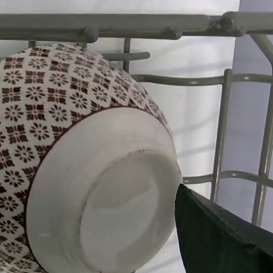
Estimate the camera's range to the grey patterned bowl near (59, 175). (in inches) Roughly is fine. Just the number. 5
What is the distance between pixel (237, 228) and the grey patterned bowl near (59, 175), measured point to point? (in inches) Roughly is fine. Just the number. 2
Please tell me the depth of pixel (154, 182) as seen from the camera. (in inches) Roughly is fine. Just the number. 6
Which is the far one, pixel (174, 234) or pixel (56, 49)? pixel (174, 234)
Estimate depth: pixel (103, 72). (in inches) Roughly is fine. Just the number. 6
